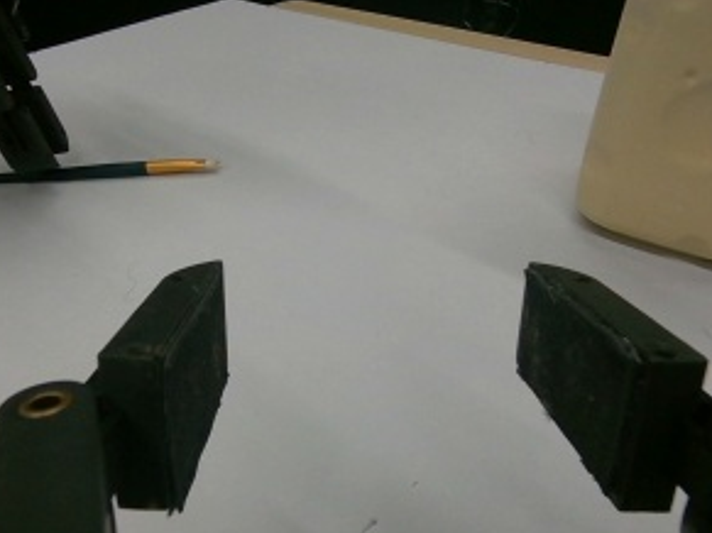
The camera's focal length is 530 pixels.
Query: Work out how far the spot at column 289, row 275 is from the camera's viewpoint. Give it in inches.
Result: About 9.4 inches
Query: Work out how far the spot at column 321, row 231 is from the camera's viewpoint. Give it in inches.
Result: About 10.4 inches
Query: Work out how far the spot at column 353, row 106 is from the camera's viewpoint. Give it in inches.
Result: About 14.9 inches
